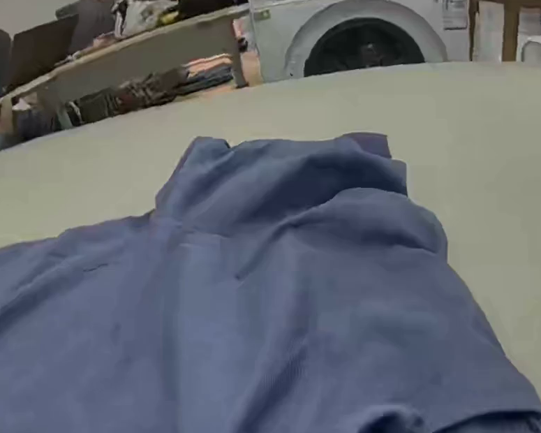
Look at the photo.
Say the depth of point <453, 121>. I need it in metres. It's about 0.423 m away.
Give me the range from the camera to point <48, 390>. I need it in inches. That's 6.9 in.
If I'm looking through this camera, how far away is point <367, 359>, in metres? 0.130 m from the camera.
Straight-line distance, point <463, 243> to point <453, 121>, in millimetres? Close to 253 mm.
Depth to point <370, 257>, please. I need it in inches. It's 6.9 in away.
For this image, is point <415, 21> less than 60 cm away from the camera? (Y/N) N
